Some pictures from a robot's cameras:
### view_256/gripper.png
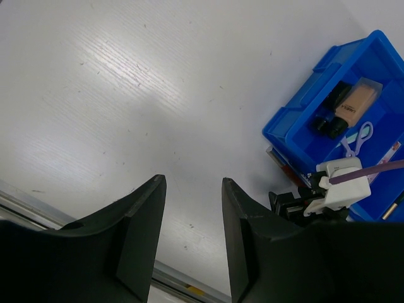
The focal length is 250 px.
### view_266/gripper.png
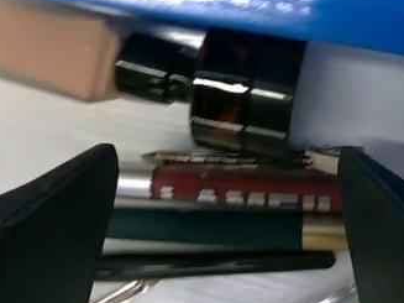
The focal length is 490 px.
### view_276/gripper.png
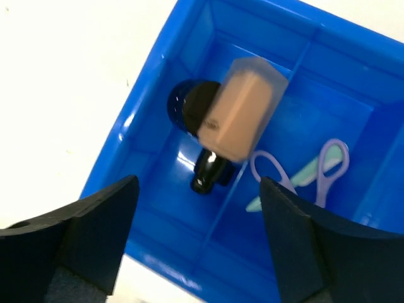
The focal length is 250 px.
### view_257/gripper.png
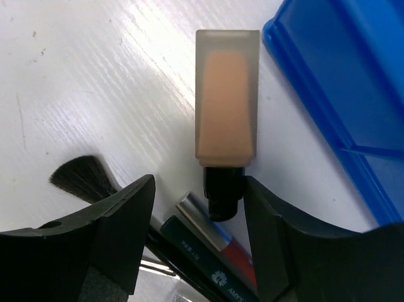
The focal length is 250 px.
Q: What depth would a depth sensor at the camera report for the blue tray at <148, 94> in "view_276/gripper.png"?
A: 0.168 m
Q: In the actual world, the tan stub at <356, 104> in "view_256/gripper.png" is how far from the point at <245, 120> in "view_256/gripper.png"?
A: 0.161 m
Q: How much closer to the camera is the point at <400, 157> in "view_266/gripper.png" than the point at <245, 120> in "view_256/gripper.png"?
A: 0.228 m
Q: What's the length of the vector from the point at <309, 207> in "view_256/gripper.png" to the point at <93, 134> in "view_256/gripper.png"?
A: 0.310 m
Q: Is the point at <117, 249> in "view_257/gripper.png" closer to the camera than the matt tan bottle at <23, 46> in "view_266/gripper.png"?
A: yes
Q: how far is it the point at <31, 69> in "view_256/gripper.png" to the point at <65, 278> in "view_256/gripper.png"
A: 0.368 m
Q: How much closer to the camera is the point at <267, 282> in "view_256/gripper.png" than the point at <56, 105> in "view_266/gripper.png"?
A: 0.150 m
